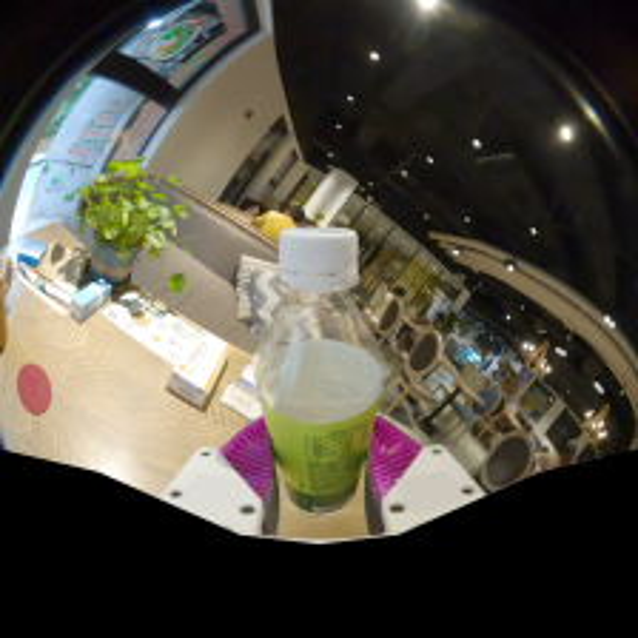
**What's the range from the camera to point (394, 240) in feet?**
19

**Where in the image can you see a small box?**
(200, 371)

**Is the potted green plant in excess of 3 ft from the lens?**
no

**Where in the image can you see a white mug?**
no white mug in this image

